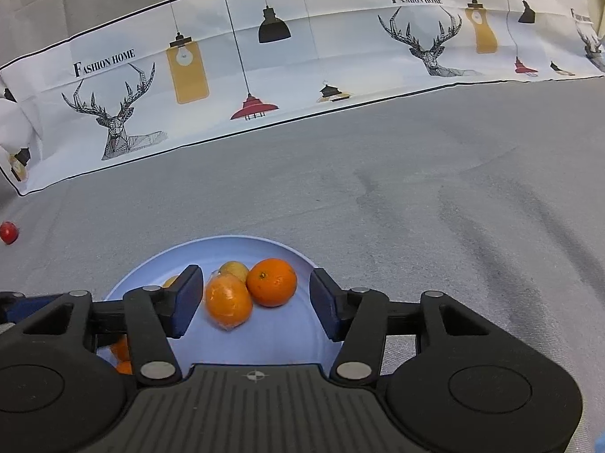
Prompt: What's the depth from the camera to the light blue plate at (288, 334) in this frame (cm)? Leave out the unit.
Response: 22.8

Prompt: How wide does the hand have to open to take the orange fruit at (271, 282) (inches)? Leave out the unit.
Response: 1.4

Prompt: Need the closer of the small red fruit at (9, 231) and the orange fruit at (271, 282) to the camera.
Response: orange fruit

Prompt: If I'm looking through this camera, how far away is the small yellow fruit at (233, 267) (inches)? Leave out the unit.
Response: 10.4

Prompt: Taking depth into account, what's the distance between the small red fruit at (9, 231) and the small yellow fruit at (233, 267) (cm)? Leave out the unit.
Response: 37.0

